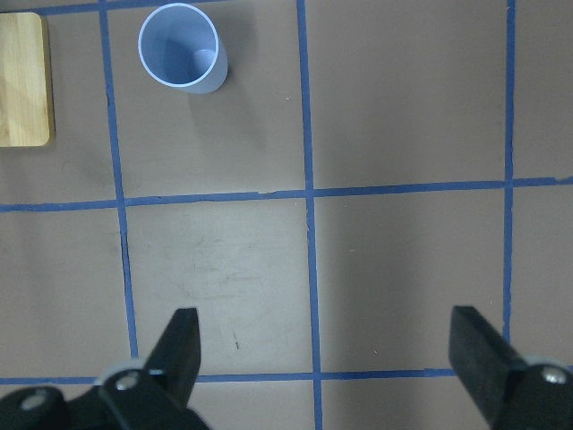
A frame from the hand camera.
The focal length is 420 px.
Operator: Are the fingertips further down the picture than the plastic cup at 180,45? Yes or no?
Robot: Yes.
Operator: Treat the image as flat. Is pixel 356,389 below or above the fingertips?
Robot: Below.
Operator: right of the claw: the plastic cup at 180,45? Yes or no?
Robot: No.
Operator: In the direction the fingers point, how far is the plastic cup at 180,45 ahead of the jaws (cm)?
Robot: 35.9 centimetres.
